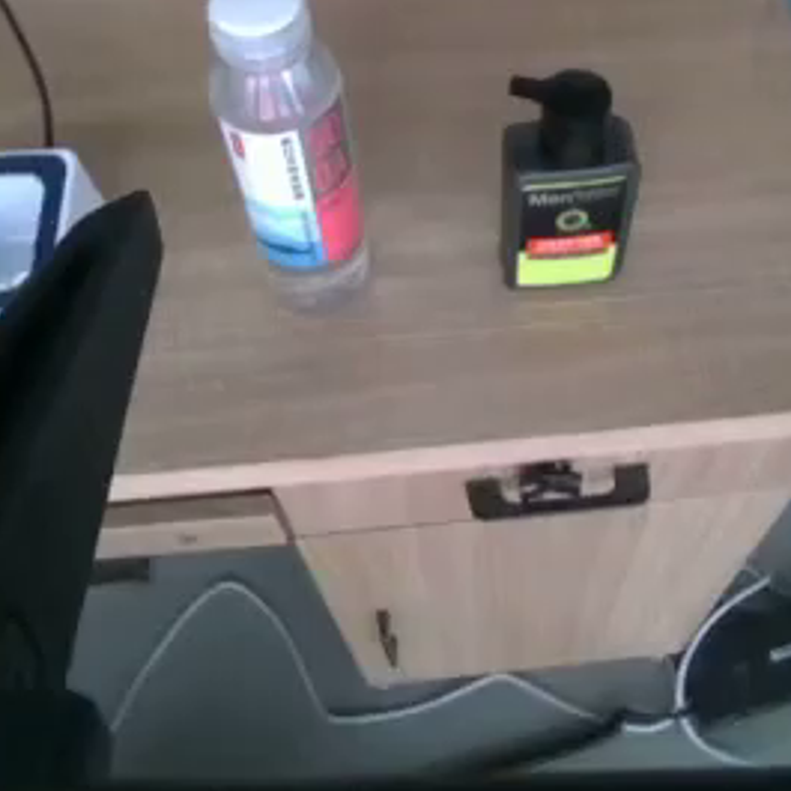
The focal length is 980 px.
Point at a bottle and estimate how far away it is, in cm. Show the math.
Pixel: (279, 108)
Opposite edges: (232, 158), (348, 119)
Size in pixels = sqrt((348 - 232)**2 + (158 - 119)**2) = 122 px
True size ~ 5.3 cm
Depth = focal length * true size / size in pixels = 980 * 5.3 / 122 = 42.6 cm
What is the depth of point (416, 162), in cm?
59.2
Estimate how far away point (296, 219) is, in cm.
45.8
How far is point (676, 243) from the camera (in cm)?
55.5
